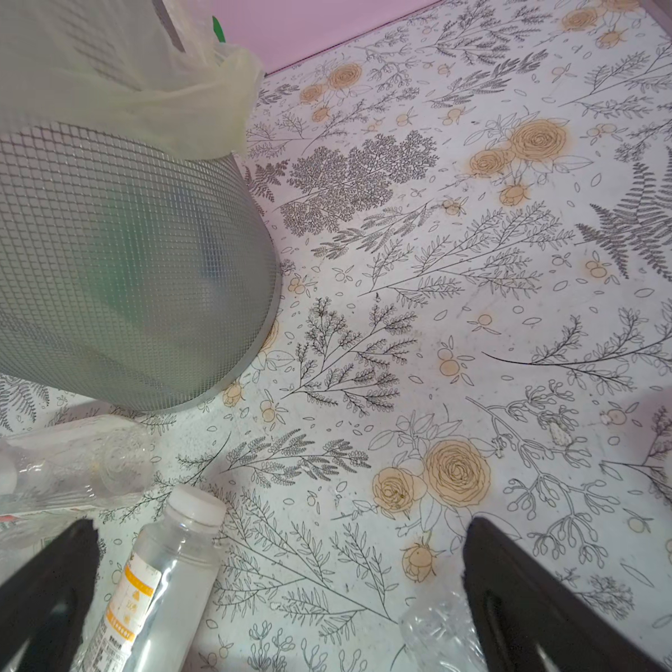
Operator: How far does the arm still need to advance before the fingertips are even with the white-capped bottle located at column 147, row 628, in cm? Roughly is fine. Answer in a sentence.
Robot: The axial distance from the jaws to the white-capped bottle located at column 147, row 628 is 6 centimeters.
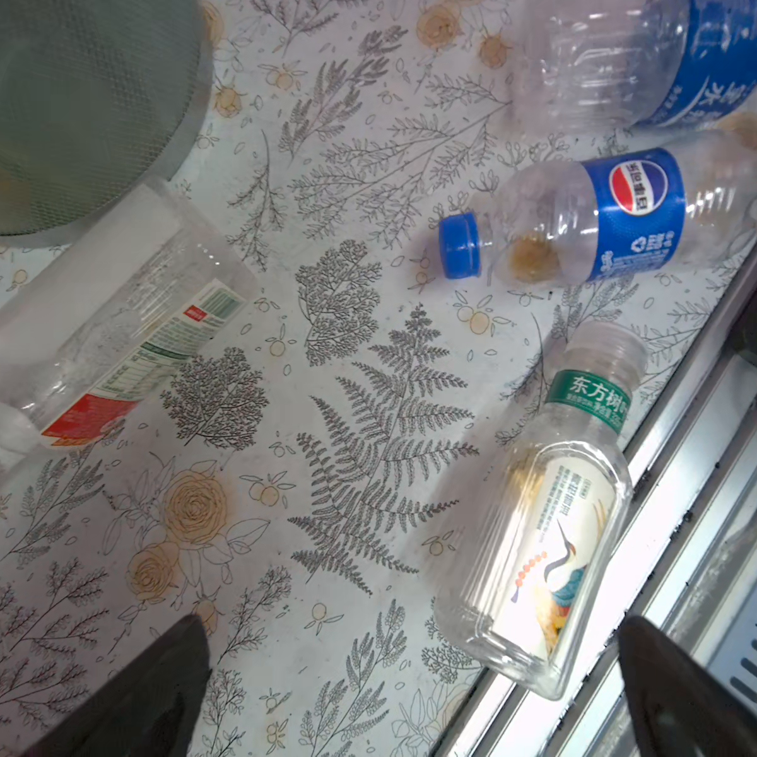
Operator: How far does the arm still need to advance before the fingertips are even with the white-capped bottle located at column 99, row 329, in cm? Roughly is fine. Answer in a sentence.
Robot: The axial distance from the jaws to the white-capped bottle located at column 99, row 329 is 13 centimeters.
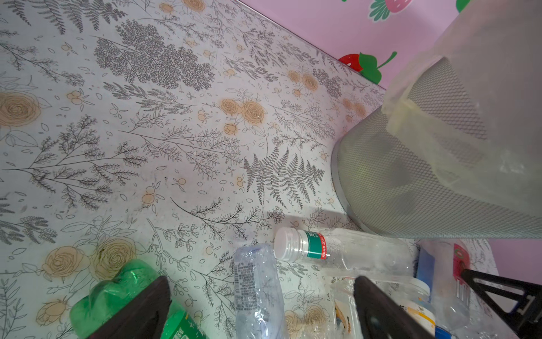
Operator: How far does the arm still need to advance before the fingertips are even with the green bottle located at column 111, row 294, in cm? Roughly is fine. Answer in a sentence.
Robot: The axial distance from the jaws to the green bottle located at column 111, row 294 is 3 centimeters.
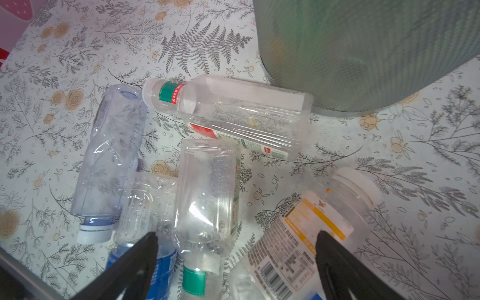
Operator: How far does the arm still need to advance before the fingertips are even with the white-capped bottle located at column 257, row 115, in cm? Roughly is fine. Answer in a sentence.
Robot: The axial distance from the jaws to the white-capped bottle located at column 257, row 115 is 11 centimeters.
